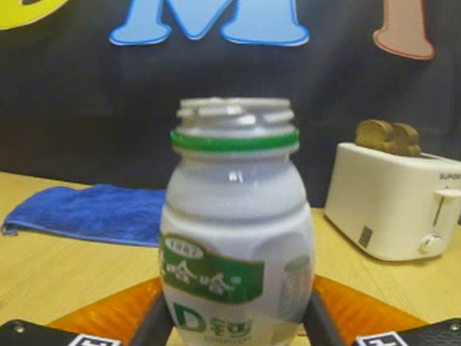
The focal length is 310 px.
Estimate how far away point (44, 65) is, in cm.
55.8
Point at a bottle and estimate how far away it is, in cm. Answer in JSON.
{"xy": [235, 253], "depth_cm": 9.8}
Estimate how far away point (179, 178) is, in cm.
10.6
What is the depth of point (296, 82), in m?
0.506
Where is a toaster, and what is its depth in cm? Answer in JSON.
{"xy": [395, 197], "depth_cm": 29.2}
